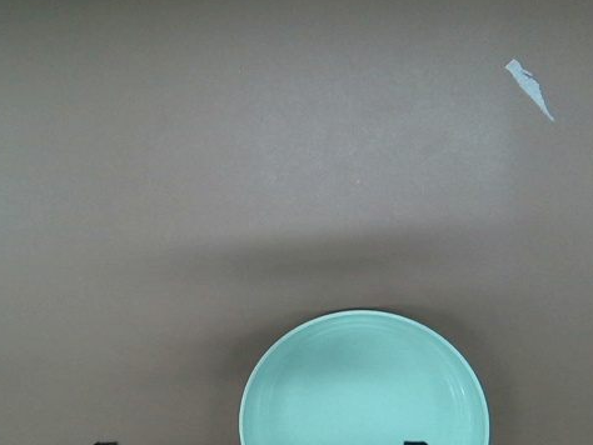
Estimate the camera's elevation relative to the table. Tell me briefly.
The lens's height over the table is 15.3 inches.

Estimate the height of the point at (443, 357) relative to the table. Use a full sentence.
Relative to the table, the height of the point at (443, 357) is 0.7 inches.

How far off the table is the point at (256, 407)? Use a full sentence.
Relative to the table, the height of the point at (256, 407) is 0.6 inches.

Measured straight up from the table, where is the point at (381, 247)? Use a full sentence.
Relative to the table, the height of the point at (381, 247) is 0.0 inches.

